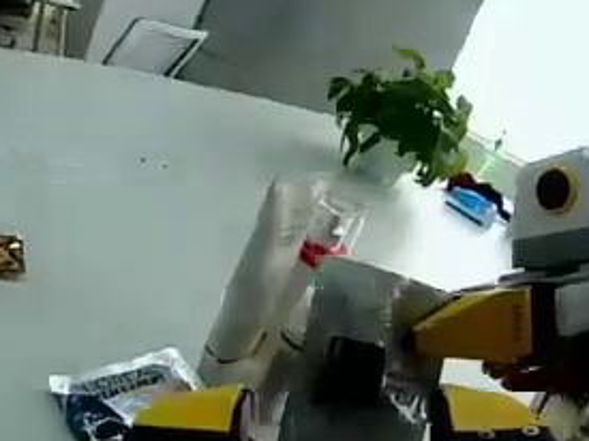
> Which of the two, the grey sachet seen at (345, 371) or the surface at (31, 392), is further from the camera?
The surface at (31, 392) is more distant.
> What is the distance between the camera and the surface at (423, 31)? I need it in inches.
I'd estimate 98.7 in.
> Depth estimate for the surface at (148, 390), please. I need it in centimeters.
Its depth is about 30.8 cm.
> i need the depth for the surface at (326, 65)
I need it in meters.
It's roughly 2.908 m from the lens.
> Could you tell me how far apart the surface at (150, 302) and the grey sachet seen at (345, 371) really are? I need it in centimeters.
Close to 31.4 cm.
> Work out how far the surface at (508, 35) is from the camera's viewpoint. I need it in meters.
Around 2.227 m.
